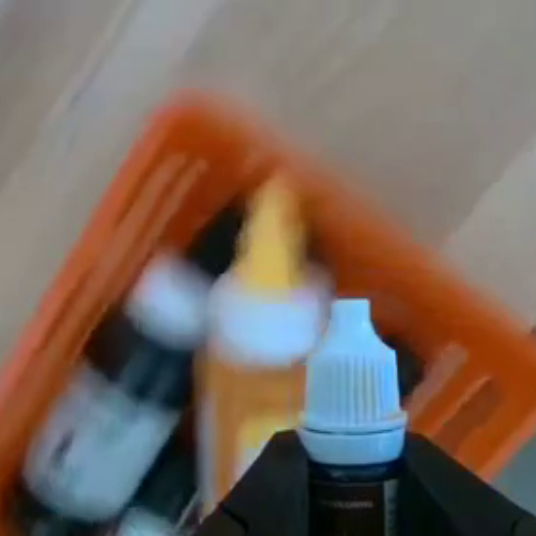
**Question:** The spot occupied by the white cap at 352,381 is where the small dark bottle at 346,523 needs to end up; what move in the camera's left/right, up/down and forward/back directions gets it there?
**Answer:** right 0.1 cm; up 2.1 cm; forward 0.3 cm

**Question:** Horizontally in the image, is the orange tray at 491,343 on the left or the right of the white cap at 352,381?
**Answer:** right

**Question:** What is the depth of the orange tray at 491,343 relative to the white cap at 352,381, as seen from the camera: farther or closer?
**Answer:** farther

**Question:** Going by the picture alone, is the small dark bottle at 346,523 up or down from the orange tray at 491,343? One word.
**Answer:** down

